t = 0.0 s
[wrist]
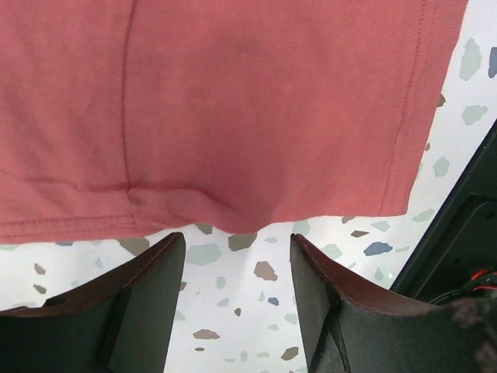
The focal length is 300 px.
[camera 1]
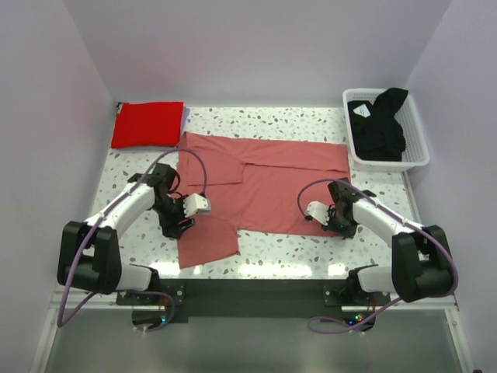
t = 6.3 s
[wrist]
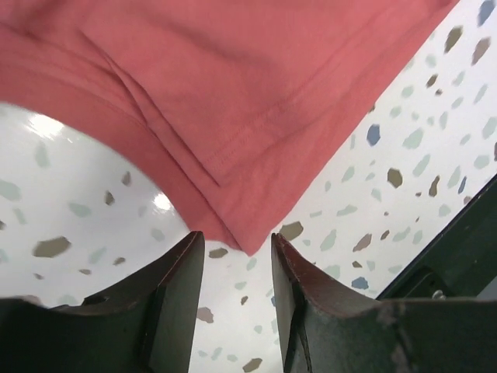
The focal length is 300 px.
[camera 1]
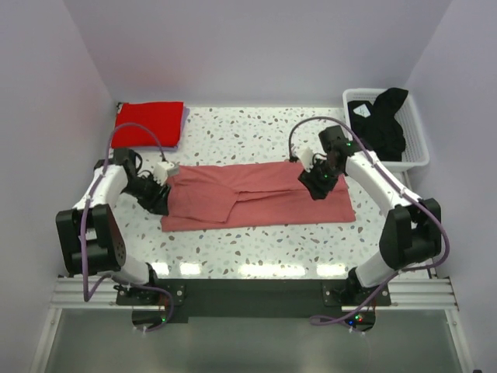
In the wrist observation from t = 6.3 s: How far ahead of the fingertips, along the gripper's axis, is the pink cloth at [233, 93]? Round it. Around 9 cm forward.
